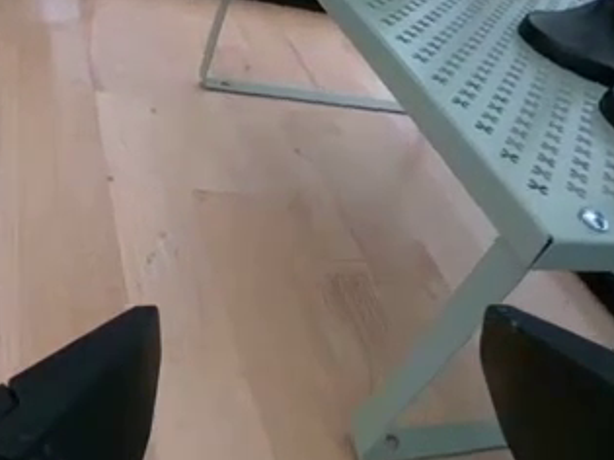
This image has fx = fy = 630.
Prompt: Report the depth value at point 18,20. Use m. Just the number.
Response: 0.443

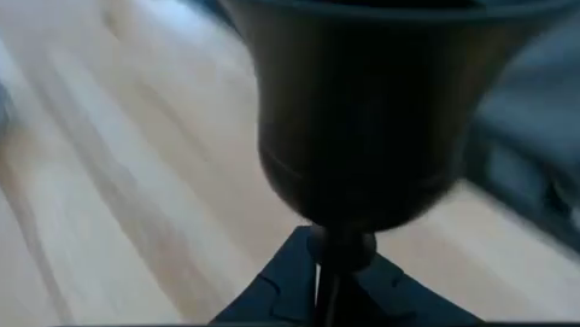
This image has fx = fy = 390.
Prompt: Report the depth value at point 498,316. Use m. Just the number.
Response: 0.196

